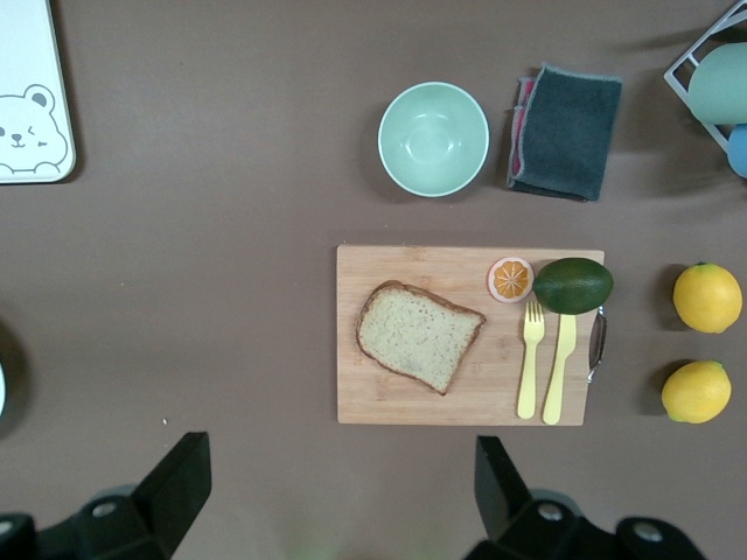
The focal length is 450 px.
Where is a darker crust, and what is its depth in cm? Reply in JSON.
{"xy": [392, 285], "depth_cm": 55.0}
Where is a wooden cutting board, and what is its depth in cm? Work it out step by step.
Position in the image: (375, 396)
Endpoints: (467, 425), (470, 248)
Span in pixels = √((470 - 467)² + (425 - 248)²) = 177 px
Physical span ≈ 23.9 cm
Distance = focal length × physical span / span in pixels = 450 × 23.9 / 177 = 60.8 cm
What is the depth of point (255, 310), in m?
0.585
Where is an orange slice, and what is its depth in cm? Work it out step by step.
Position in the image: (511, 274)
Endpoints: (511, 257), (511, 301)
Span in pixels = 301 - 257 = 44 px
Physical span ≈ 5.5 cm
Distance = focal length × physical span / span in pixels = 450 × 5.5 / 44 = 56.2 cm
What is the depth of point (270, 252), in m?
0.569
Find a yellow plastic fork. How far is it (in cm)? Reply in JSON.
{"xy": [532, 315], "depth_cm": 56.1}
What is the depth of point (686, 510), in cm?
64.3
